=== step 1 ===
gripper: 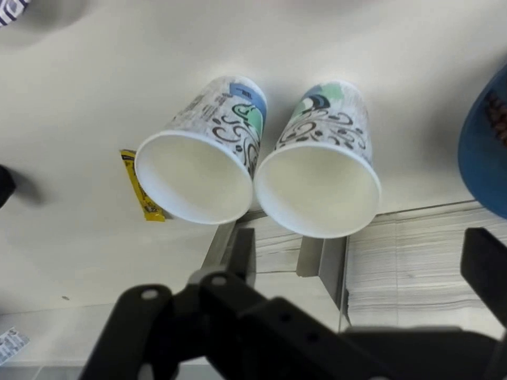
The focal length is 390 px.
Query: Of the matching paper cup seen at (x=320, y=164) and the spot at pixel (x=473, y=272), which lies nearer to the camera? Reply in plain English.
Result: The spot at pixel (x=473, y=272).
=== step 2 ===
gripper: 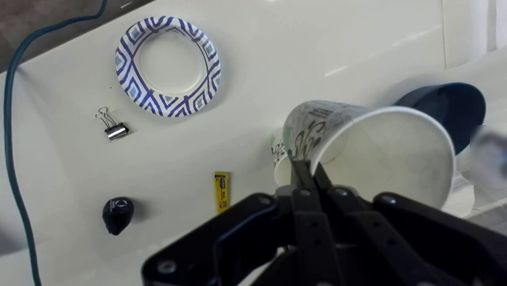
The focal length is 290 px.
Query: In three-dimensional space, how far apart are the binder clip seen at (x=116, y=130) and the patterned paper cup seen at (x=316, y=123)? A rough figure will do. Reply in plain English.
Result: roughly 41 centimetres
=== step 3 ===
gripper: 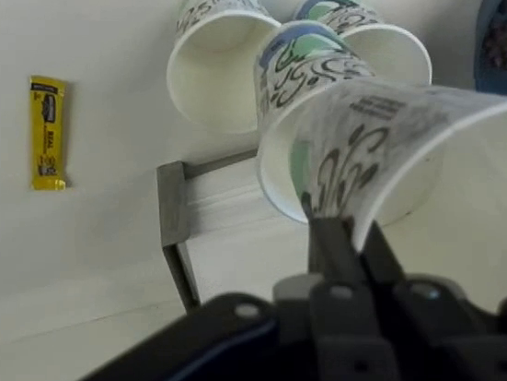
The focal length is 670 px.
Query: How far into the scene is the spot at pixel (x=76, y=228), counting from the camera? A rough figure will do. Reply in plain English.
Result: Maybe 63 centimetres.
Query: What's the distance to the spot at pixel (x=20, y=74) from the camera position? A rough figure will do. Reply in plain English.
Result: 53 centimetres, roughly.
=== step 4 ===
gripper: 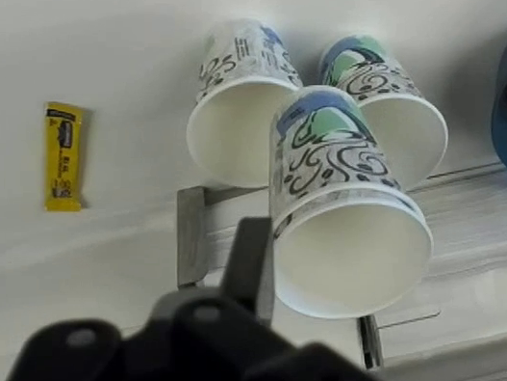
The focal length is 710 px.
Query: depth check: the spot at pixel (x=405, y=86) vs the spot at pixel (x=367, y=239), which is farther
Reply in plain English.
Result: The spot at pixel (x=405, y=86).
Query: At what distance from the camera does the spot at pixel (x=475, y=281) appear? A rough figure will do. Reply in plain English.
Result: I'd say 58 centimetres.
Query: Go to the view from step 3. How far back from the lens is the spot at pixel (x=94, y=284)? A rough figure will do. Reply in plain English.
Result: Its depth is about 67 centimetres.
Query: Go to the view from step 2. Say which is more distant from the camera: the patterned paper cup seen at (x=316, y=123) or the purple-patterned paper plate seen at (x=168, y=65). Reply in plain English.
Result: Probably the purple-patterned paper plate.
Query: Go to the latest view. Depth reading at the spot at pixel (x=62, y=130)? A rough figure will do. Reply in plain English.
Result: Its depth is about 58 centimetres.
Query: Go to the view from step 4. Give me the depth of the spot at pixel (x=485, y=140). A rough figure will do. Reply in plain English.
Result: Somewhere near 63 centimetres.
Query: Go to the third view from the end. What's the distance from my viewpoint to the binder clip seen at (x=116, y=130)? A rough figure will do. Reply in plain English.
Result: Its depth is about 50 centimetres.
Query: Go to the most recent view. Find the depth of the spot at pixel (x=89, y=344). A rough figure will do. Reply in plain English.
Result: About 11 centimetres from the camera.
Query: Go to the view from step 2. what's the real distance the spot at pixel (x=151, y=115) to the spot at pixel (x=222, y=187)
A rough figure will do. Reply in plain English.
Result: Straight line: 20 centimetres.
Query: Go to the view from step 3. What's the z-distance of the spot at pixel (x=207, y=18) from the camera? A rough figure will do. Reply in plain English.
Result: About 41 centimetres.
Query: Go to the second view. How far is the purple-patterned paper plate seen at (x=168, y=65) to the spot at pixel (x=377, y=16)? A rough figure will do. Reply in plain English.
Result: Estimated: 35 centimetres.
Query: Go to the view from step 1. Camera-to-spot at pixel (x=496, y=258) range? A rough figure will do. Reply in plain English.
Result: Its depth is about 13 centimetres.
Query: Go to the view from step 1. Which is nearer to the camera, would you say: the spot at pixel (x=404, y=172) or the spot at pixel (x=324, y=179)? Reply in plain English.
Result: The spot at pixel (x=324, y=179), by the look of it.
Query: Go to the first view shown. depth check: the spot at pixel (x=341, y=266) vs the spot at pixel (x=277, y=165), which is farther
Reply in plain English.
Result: The spot at pixel (x=341, y=266) is the more distant one.
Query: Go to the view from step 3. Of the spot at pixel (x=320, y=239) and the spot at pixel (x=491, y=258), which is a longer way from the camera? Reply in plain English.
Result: My answer is the spot at pixel (x=491, y=258).
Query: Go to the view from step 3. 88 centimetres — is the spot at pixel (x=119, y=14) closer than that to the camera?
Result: Yes.
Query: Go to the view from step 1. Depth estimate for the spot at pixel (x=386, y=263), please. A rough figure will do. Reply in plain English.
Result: That's 38 centimetres.
